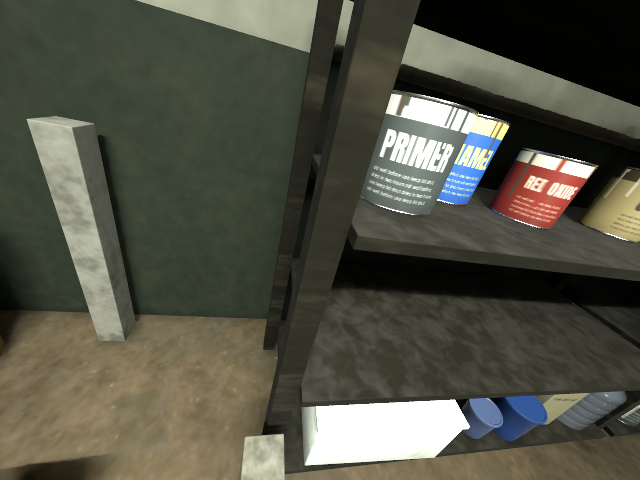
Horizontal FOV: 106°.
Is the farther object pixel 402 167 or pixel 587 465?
pixel 587 465

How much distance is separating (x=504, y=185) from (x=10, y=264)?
5.261 ft

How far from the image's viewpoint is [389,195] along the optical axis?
39.5 cm

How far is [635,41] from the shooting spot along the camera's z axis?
17.32 inches

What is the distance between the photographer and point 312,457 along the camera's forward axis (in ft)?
2.108

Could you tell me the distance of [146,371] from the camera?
896 mm

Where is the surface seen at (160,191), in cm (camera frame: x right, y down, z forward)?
(-54.9, -16.7, 83.6)

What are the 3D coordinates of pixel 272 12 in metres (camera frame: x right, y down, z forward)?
(-0.127, -0.609, 0.650)

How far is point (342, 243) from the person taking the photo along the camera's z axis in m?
0.338

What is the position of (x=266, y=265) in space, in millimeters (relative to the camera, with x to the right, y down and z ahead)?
(-233, 111, 1057)

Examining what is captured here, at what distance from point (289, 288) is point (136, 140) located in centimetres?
78.7

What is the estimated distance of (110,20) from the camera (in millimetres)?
610

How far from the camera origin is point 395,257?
1.142 meters

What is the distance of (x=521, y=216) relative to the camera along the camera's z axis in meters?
0.524

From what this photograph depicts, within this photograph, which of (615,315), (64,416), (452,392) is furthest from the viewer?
(615,315)

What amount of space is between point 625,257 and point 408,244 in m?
0.511

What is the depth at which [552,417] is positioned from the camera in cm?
89.5

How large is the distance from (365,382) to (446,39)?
0.989 metres

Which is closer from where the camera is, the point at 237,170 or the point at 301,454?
the point at 301,454

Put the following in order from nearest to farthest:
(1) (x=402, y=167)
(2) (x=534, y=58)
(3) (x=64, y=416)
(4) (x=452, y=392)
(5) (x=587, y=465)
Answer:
(1) (x=402, y=167) → (4) (x=452, y=392) → (2) (x=534, y=58) → (3) (x=64, y=416) → (5) (x=587, y=465)

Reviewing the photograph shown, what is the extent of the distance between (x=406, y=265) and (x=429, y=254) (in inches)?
35.21

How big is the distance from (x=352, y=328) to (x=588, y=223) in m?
0.694

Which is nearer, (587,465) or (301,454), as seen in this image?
(301,454)
